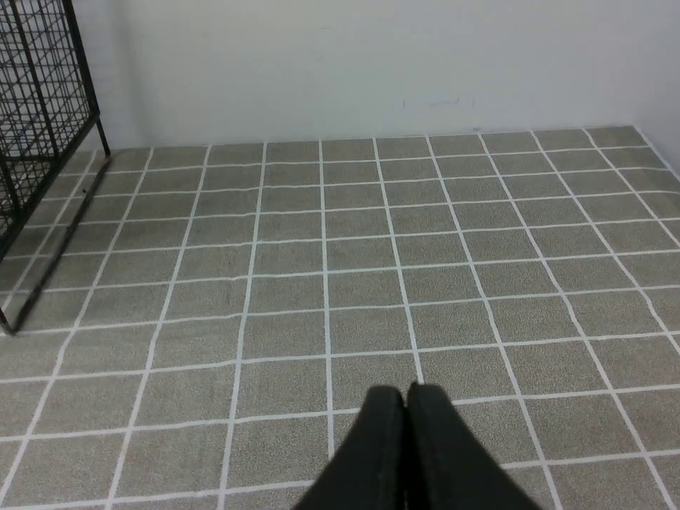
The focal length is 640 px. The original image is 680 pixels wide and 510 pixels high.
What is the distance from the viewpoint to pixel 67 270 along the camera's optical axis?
1.426 ft

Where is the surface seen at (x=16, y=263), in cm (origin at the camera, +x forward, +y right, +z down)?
(44.1, -21.5, 0.6)

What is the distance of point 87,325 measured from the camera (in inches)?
15.40

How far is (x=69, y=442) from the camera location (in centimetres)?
32.4

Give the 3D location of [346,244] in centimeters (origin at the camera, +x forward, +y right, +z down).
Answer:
(45.1, 0.4, -0.7)

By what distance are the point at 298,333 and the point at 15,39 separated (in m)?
0.326

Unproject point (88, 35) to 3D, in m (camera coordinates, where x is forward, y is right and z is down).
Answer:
(0.519, -0.197, -0.173)

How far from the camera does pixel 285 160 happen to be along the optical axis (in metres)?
0.548

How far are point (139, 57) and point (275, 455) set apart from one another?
14.22 inches

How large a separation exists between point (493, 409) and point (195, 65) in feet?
1.218

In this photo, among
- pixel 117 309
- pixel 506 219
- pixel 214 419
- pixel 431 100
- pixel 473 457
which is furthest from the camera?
pixel 431 100

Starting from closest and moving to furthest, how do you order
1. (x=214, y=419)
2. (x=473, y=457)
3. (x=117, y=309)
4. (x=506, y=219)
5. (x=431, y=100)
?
(x=473, y=457), (x=214, y=419), (x=117, y=309), (x=506, y=219), (x=431, y=100)

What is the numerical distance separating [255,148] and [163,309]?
21.2cm

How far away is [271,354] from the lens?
368 mm

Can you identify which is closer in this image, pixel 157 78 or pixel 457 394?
pixel 457 394

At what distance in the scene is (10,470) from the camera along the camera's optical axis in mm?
313

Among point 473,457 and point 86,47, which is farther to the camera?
point 86,47

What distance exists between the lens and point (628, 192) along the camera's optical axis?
49.5cm

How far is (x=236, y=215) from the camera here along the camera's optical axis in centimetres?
48.3

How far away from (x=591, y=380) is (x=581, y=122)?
317 mm

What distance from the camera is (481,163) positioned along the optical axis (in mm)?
538

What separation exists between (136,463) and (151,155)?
0.315 metres

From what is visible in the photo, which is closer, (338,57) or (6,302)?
(6,302)
